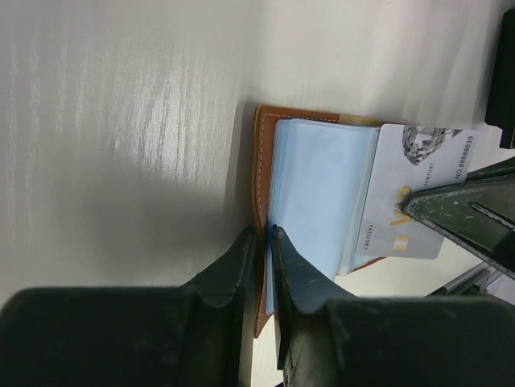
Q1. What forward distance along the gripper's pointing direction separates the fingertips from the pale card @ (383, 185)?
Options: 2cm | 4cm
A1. 4cm

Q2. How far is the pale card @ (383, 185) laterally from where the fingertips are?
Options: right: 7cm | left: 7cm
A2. right: 7cm

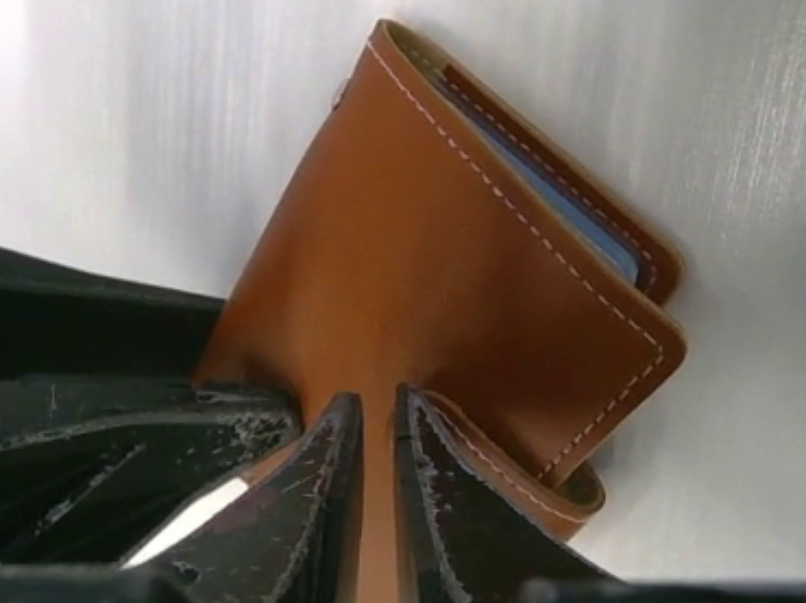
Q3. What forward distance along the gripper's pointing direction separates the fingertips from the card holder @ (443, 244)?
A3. 2cm

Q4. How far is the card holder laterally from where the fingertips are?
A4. right: 1cm

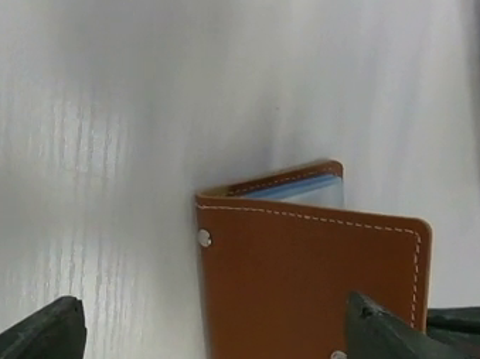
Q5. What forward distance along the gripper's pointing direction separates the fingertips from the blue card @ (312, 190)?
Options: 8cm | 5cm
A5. 8cm

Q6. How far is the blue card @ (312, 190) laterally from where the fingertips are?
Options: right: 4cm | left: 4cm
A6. right: 4cm

